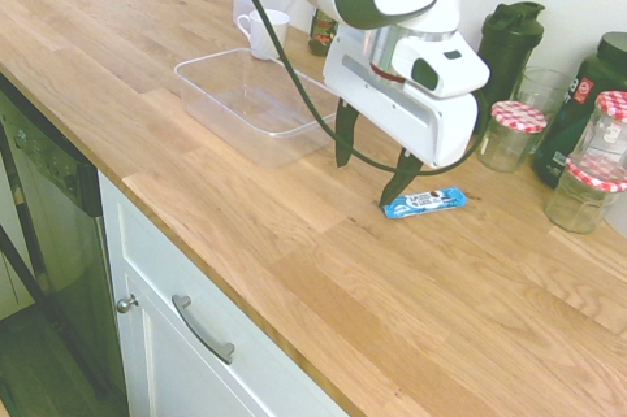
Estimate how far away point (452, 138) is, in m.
0.486
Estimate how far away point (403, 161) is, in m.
0.554
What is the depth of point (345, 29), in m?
0.588
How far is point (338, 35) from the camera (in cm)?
58.1
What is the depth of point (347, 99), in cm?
59.7
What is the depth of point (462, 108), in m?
0.479
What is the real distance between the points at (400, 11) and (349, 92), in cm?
18.4
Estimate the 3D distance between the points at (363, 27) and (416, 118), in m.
0.133
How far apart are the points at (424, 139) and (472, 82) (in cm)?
7.2
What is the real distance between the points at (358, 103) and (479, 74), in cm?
14.4
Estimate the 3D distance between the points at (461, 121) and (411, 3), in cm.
13.2
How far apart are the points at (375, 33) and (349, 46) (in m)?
0.075
